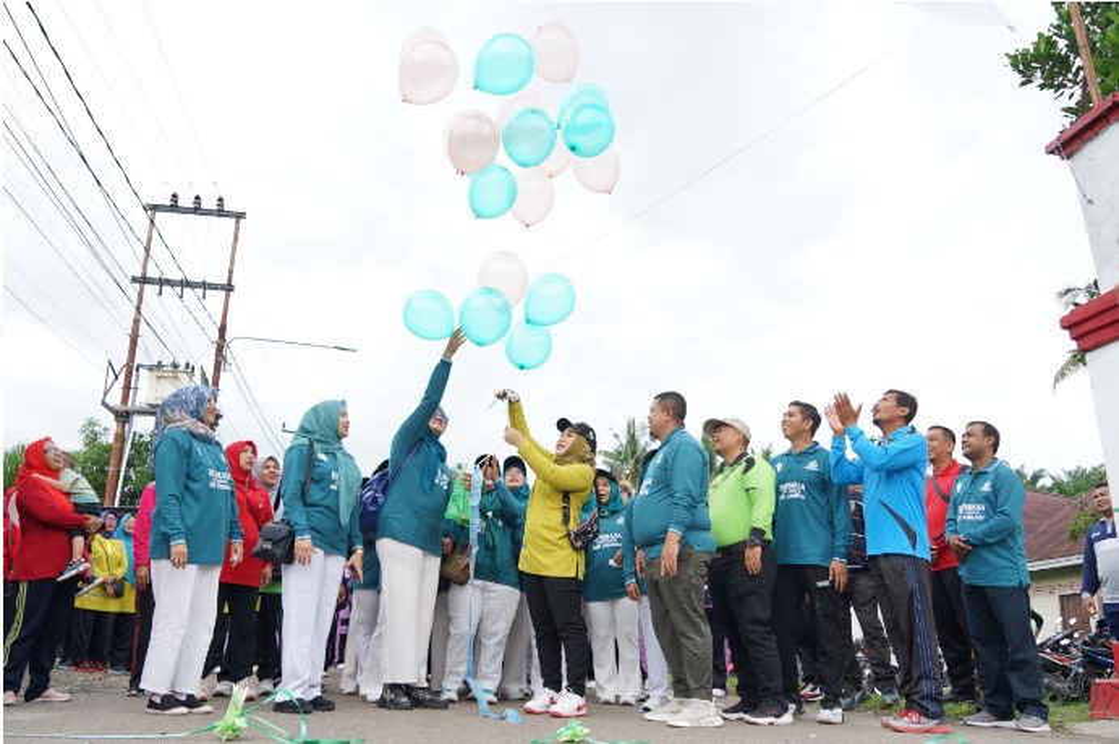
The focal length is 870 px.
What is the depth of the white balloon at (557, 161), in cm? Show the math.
Edges: (562, 140), (538, 170)
Real span ≈ 31.3 cm
Apparent span = √((562 - 538)² + (170 - 140)²) = 38 px
Distance from the camera = focal length · real span / apparent span = 870 · 31.3 / 38 = 716.6 cm
